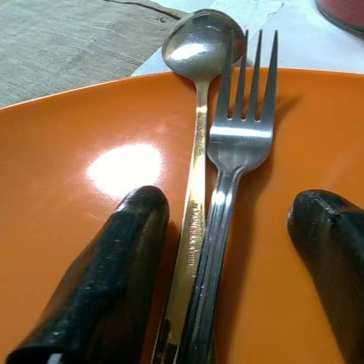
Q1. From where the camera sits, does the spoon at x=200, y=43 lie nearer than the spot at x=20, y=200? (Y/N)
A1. N

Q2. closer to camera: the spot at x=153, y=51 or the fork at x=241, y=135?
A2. Out of the spot at x=153, y=51 and the fork at x=241, y=135, closest to the camera is the fork at x=241, y=135.

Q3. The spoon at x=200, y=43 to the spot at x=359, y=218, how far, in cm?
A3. The spot at x=359, y=218 lies at a distance from the spoon at x=200, y=43 of about 10.9 centimetres.

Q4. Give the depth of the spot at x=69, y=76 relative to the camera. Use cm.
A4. The distance between the lens and the spot at x=69, y=76 is 17.9 centimetres.

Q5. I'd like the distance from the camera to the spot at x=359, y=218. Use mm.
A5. The spot at x=359, y=218 is at a depth of 72 millimetres.

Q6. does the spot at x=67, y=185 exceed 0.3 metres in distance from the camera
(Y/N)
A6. N

